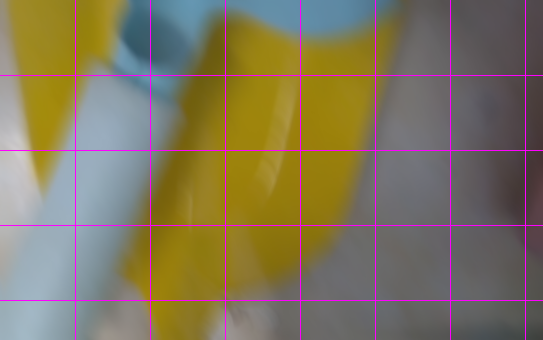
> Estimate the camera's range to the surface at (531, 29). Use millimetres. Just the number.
91
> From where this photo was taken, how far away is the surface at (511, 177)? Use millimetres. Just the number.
100
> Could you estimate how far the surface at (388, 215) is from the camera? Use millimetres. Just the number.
99
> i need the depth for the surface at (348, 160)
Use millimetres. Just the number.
85
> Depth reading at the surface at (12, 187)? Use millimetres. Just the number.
82
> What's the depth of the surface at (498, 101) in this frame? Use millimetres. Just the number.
94
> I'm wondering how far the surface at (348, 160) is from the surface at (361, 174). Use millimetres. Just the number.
12
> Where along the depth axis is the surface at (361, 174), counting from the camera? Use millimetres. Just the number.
95
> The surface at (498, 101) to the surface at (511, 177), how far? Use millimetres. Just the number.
18
